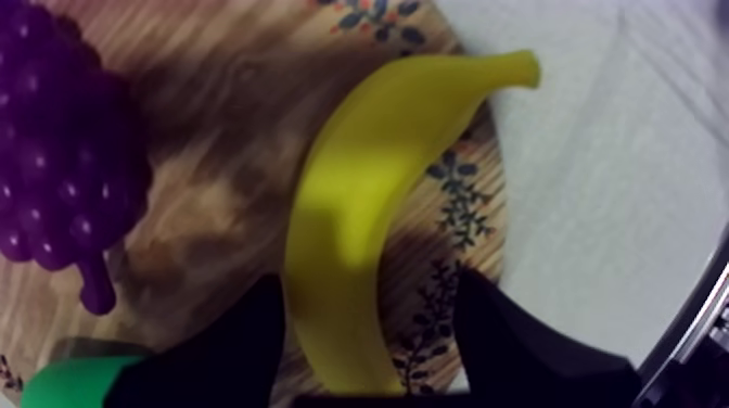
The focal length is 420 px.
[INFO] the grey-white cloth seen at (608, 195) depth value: 190 mm
